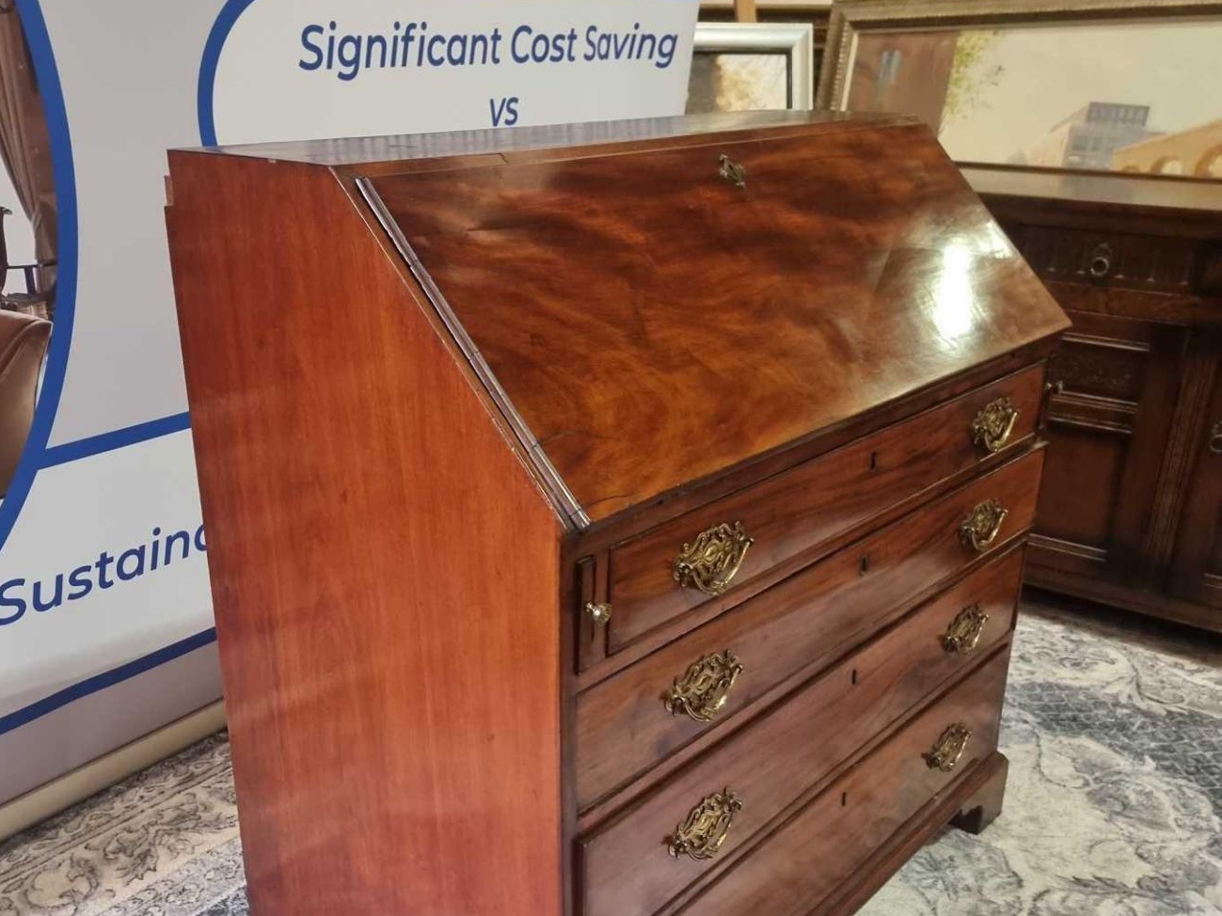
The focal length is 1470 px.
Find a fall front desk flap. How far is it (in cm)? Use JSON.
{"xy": [709, 292], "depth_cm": 155.5}
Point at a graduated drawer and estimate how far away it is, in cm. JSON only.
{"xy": [776, 891], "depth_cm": 181.2}
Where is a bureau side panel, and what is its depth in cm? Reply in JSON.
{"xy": [379, 632], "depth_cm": 151.3}
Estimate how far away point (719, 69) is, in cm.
341.3
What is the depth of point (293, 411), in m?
1.495
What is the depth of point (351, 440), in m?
1.450
